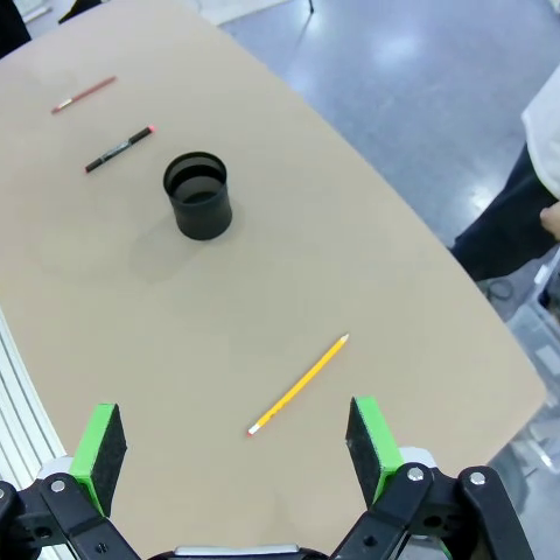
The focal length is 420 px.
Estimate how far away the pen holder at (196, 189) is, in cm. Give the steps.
Actual size: about 11.9 cm
Edges: (191, 153), (203, 239)
Size in pixels = sqrt((203 - 191)^2 + (239 - 153)^2) = 87 px
Depth = focal length * actual size / size in pixels = 420 * 11.9 / 87 = 57.4 cm
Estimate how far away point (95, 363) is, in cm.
54.9
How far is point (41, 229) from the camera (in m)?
0.63
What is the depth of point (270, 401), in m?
0.52
